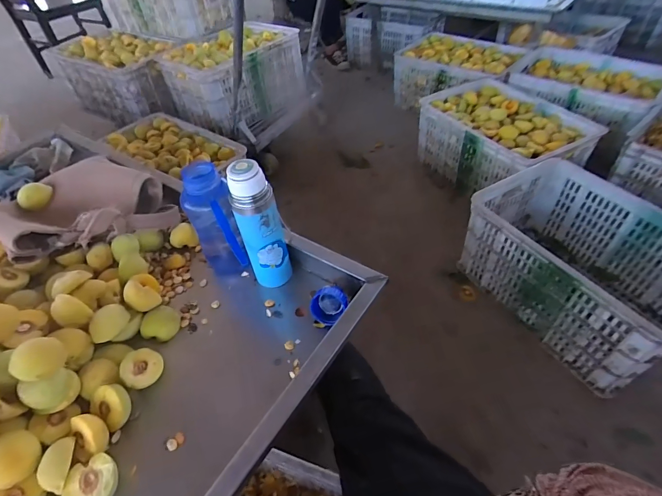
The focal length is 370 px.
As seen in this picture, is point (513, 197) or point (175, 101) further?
point (175, 101)

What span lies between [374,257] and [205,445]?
78.7cm

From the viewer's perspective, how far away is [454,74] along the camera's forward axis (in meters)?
1.67

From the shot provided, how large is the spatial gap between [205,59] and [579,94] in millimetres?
1647

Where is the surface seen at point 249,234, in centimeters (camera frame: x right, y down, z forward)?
(-13.0, -2.2, 58.9)

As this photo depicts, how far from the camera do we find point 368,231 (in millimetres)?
1280

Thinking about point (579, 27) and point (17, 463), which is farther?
point (579, 27)

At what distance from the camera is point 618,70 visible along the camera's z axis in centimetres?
156.6

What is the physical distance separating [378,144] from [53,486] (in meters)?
1.72

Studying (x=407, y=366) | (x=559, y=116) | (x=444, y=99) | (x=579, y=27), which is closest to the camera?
(x=407, y=366)

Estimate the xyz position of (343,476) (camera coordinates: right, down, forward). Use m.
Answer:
(0.020, 0.352, 0.569)

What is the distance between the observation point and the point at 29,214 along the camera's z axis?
81.7cm

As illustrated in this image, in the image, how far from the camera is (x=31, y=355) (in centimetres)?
47.6

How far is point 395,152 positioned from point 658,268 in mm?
1107

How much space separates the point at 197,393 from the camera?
551 millimetres

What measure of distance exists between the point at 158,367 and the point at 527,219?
4.518 ft

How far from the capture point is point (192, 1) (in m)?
1.61

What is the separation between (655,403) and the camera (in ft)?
3.10

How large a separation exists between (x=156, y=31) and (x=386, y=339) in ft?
5.93

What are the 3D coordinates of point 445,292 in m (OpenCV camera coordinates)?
(0.329, 0.127, 1.061)

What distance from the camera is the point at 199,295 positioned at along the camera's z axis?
0.68 m

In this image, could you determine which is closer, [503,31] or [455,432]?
[455,432]

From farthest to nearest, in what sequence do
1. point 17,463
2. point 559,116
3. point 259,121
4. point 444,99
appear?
point 259,121 > point 444,99 > point 559,116 > point 17,463
